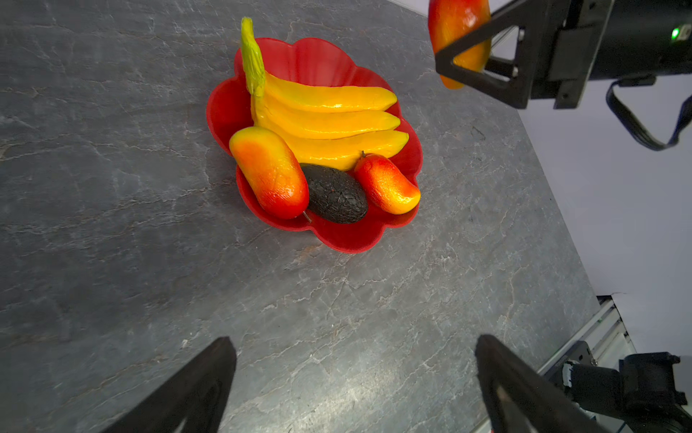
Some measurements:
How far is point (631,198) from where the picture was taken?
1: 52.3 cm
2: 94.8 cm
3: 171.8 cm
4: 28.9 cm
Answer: 1
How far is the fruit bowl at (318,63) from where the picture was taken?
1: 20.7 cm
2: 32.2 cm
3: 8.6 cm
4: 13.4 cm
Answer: 2
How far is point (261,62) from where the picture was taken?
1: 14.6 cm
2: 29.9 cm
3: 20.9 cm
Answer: 3
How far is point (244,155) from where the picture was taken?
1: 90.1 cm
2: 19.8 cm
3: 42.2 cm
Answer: 2
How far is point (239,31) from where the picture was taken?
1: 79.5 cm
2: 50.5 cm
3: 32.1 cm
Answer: 3
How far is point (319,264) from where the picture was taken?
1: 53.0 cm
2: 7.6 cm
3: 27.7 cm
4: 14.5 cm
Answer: 3
